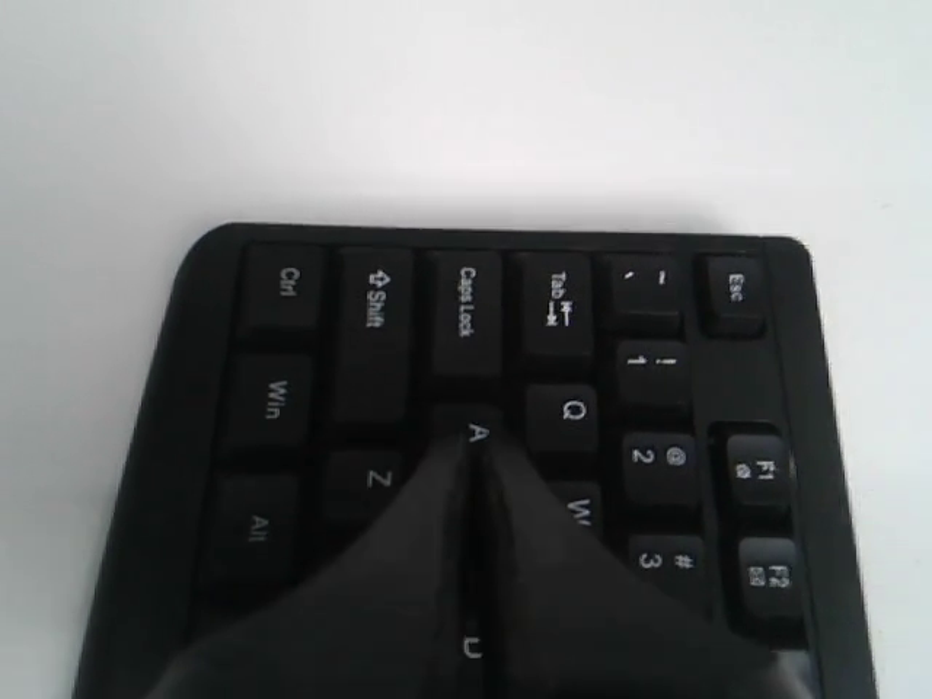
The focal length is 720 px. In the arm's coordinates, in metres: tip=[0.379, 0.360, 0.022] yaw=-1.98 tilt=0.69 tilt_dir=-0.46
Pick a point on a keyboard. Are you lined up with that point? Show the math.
Keyboard: at (291, 364)
Where the gripper would land if lowered vertically: (461, 530)
Offset right in the image: about -0.036 m
Offset up in the image: about 0.030 m
Image right, in the arm's axes = (cos(yaw), sin(yaw)) = (cos(-1.98), sin(-1.98)) = (-0.398, -0.917)
Image up, in the arm's axes = (-sin(yaw), cos(yaw)) = (0.917, -0.398)
Move = offset right * image right + offset up * image up = -0.036 * (-0.398, -0.917) + 0.030 * (0.917, -0.398) = (0.042, 0.021) m
New position = tip + move = (0.379, 0.360) + (0.042, 0.021) = (0.421, 0.381) m
Length of the move = sqrt(0.042^2 + 0.021^2) = 0.047 m
Lined up (within 0.02 m)? 0.047 >= 0.02, so no
